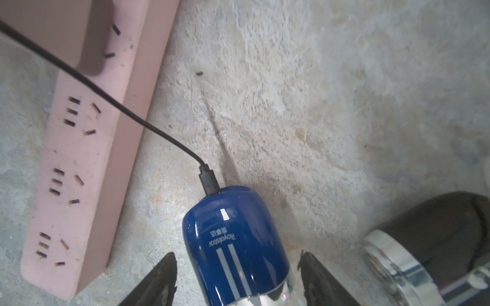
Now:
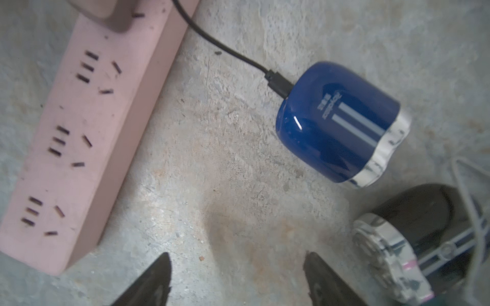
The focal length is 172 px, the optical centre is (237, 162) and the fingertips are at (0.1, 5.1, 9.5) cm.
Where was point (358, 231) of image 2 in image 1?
[366, 251]
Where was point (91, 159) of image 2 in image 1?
[84, 196]
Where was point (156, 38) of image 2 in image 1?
[127, 74]
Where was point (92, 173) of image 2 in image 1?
[86, 208]
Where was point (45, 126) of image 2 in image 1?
[44, 169]
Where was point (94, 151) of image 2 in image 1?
[85, 188]
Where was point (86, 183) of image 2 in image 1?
[83, 218]
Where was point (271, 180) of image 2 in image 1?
[267, 198]
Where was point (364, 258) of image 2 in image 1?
[378, 279]
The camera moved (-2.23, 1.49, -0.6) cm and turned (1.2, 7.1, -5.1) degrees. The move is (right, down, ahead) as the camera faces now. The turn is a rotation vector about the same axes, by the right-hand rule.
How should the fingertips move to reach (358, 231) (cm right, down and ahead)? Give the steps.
Match in image 1: (366, 251)
Lens distortion: small
With the camera's turn undone = (366, 251) rotated by (-1.2, -7.1, 5.1) degrees = (329, 258)
Parallax in x = 329 - 358 = -29 px
Pixels from centre = 329 - 237 = 92 px
Depth = (focal length × move right - pixels from centre × move ahead) / parallax = (172 × (-2.23) - 92 × (-0.6)) / (-29) = (-383.56 - (-55.2)) / (-29) = -328.36 / (-29) = 11.3 cm
Right of the camera ≈ 8.0 cm
Down from the camera ≈ 4.2 cm
Offset = (right, down, depth) - fingertips = (8.0, 4.2, 11.3) - (0.1, 5.1, 9.5) = (7.9, -0.9, 1.8) cm
Between the fingers? no
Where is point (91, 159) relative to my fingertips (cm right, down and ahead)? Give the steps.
Match in image 1: (84, 196)
Lens distortion: small
With the camera's turn undone = (84, 196) rotated by (-1.2, -7.1, 5.1) degrees = (37, 188)
Parallax in x = 37 - 91 = -54 px
Pixels from centre = 37 - 237 = -200 px
Depth = (focal length × move right - pixels from centre × move ahead) / parallax = (172 × (-2.23) - (-200) × (-0.6)) / (-54) = (-383.56 - 120) / (-54) = -503.56 / (-54) = 9.3 cm
Right of the camera = (x - centre x) × depth / focal length = (91 - 237) × 9.3 / 172 = -7.9 cm
Down from the camera = (y - centre y) × depth / focal length = (159 - 162) × 9.3 / 172 = -0.2 cm
Offset = (right, down, depth) - fingertips = (-7.9, -0.2, 9.3) - (0.1, 5.1, 9.5) = (-8.0, -5.3, -0.2) cm
Between the fingers? no
